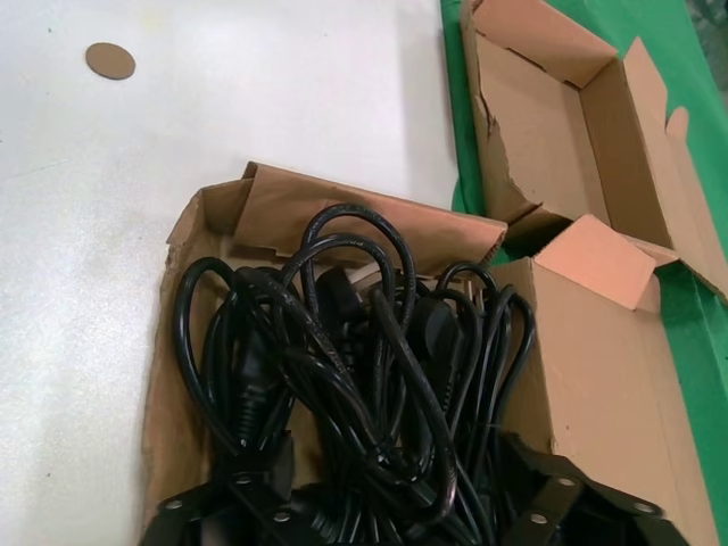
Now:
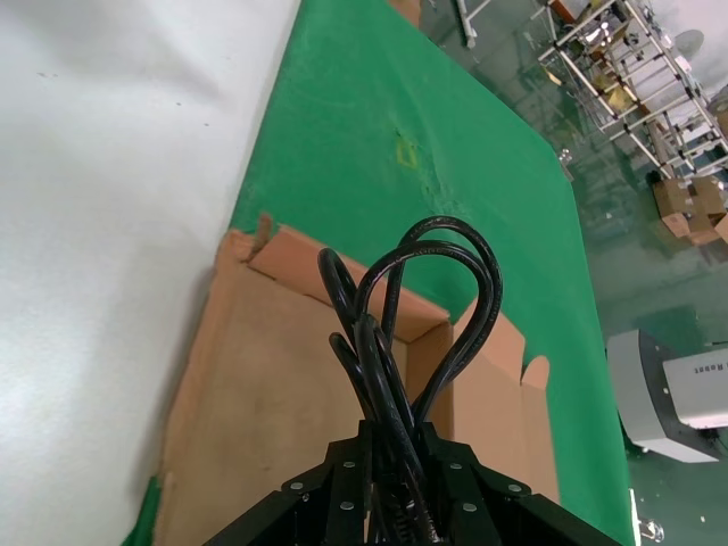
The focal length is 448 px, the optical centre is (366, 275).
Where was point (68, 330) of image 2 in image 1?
[383, 61]
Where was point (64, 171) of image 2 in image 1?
out of view
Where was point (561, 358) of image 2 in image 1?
[693, 118]
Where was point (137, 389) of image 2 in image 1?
[431, 100]
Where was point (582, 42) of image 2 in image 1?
out of view
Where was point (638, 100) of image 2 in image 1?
out of view
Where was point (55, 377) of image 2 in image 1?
[388, 88]
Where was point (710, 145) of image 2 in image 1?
out of view
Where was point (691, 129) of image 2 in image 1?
out of view
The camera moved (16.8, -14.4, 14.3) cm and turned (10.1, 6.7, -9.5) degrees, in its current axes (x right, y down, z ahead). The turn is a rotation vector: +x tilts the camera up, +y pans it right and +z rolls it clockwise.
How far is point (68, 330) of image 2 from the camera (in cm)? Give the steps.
Same point in image 1: (383, 61)
Lens distortion: small
With the camera's turn undone = (383, 61) rotated by (-10.1, -6.7, 9.5) degrees = (358, 152)
Parallax in x = 358 - 68 = 290 px
Pixels from centre = 358 - 366 = -8 px
Depth = (focal length * move right - pixels from centre * move ahead) / parallax = (448 * 16.8 - (-8) * 14.3) / 290 = (7526.4 - (-114.4)) / 290 = 7640.8 / 290 = 26.3 cm
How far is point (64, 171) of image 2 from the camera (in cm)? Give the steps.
Same point in image 1: out of view, so can't triangulate
Depth ≈ 29.3 cm
